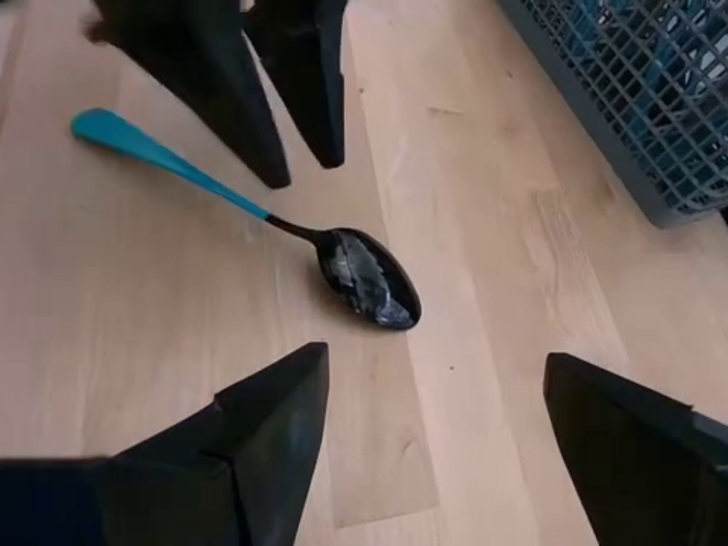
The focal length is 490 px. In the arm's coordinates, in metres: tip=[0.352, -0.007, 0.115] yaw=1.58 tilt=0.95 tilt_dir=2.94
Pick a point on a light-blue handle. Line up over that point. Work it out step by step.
Light-blue handle: pixel (100, 128)
Where the gripper would land: (341, 466)
Offset right in the image: about -0.133 m
Offset up in the image: about 0.146 m
Image right, in the arm's axes = (cos(yaw), sin(yaw)) = (cos(1.58), sin(1.58)) = (-0.009, 1.000)
Image up, in the arm's axes = (-sin(yaw), cos(yaw)) = (-1.000, -0.009)
Move = offset right * image right + offset up * image up = -0.133 * (-0.009, 1.000) + 0.146 * (-1.000, -0.009) = (-0.145, -0.134) m
New position = tip + move = (0.352, -0.007) + (-0.145, -0.134) = (0.207, -0.141) m
Distance to move = sqrt((-0.145)^2 + (-0.134)^2) = 0.197 m
Lined up to begin with (within 0.02 m)? 0.197 >= 0.02, so no
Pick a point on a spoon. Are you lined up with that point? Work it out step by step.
Spoon: pixel (364, 273)
Where the gripper would land: (341, 466)
Offset right in the image: about 0.003 m
Offset up in the image: about 0.088 m
Image right, in the arm's axes = (cos(yaw), sin(yaw)) = (cos(1.58), sin(1.58)) = (-0.009, 1.000)
Image up, in the arm's axes = (-sin(yaw), cos(yaw)) = (-1.000, -0.009)
Move = offset right * image right + offset up * image up = 0.003 * (-0.009, 1.000) + 0.088 * (-1.000, -0.009) = (-0.088, 0.002) m
New position = tip + move = (0.352, -0.007) + (-0.088, 0.002) = (0.264, -0.005) m
Distance to move = sqrt((-0.088)^2 + 0.002^2) = 0.088 m
Lined up (within 0.02 m)? 0.088 >= 0.02, so no
